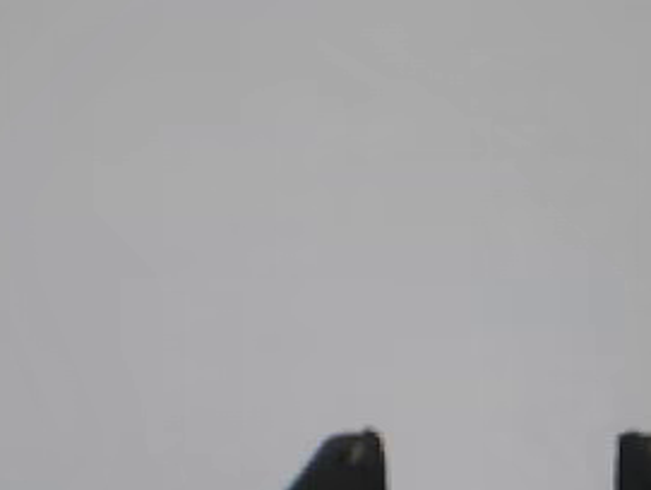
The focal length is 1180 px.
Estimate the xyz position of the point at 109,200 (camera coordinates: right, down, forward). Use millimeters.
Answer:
(-82, -17, 467)

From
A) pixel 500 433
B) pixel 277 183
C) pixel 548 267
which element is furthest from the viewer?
pixel 277 183

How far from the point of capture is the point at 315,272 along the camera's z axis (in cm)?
43.2

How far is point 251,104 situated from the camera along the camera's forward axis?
1.597 feet

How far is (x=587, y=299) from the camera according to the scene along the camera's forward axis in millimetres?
406

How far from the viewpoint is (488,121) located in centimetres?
46.2

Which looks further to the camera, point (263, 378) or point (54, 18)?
point (54, 18)

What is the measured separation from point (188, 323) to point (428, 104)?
13.0 centimetres

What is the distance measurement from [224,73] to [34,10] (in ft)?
0.327

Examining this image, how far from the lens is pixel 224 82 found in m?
0.497

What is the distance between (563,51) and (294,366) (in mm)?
177

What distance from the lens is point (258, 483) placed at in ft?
1.267

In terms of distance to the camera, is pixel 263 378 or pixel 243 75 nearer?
pixel 263 378

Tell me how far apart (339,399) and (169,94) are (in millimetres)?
166

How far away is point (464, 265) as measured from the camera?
0.422 m

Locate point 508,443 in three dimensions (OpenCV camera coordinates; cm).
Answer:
(5.9, 6.4, 37.9)

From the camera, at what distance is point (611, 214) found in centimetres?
42.5

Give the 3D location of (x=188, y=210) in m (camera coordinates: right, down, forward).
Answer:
(-0.051, -0.013, 0.459)

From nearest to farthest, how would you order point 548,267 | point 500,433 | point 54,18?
1. point 500,433
2. point 548,267
3. point 54,18

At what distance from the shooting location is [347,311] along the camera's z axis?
1.377 ft

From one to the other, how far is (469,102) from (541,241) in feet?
0.249

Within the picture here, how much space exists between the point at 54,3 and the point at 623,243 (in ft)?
0.920
